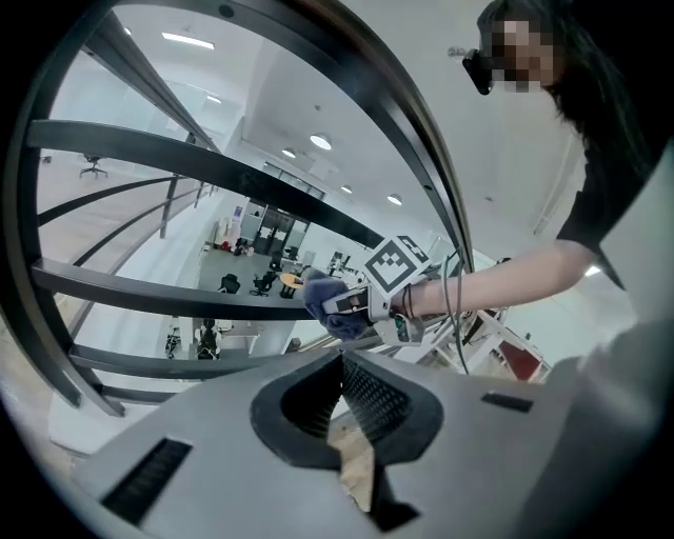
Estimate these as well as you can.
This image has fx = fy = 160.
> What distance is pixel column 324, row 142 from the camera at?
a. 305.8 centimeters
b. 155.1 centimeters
a
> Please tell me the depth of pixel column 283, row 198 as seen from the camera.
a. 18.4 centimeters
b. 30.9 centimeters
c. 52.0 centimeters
a
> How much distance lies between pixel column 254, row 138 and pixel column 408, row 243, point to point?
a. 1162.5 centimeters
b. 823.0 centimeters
b
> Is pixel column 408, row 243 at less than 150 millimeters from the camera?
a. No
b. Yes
a
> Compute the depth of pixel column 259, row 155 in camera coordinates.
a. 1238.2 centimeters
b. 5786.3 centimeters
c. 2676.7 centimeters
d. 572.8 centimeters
d
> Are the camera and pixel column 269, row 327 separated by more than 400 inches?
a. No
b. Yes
a
